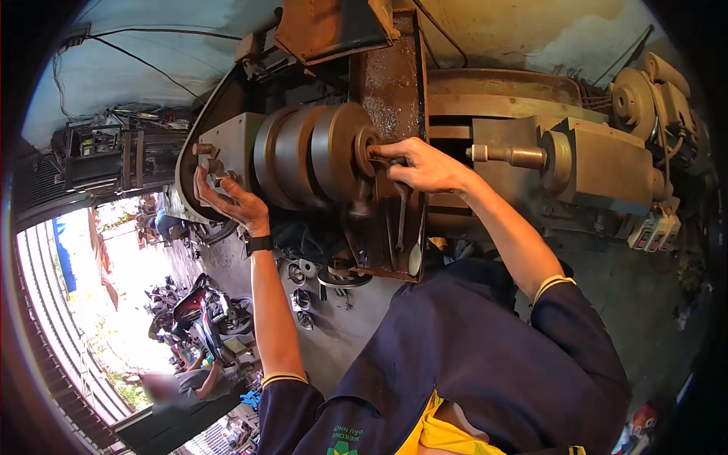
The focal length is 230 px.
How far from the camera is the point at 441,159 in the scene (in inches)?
10.91

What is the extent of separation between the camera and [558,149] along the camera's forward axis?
18.5 cm

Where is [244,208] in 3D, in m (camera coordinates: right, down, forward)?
(-0.180, -0.031, 0.311)

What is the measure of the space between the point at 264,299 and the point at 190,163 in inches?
14.90

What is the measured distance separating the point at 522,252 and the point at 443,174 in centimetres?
15.2

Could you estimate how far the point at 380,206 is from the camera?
0.526 meters

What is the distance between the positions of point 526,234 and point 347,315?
5.204 feet

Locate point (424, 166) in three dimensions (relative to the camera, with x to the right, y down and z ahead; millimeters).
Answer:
(72, -77, 272)

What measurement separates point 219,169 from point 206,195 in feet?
0.370

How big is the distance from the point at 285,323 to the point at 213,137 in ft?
1.263

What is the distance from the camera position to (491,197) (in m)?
0.273

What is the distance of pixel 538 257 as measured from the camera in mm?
249

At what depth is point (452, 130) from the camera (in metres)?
0.480

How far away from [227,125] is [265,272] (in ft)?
0.912

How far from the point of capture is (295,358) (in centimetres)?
32.7

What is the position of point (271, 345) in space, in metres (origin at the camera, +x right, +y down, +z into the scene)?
(-0.154, 0.188, 0.321)

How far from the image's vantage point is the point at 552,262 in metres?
0.248

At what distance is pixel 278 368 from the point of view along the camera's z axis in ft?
0.996
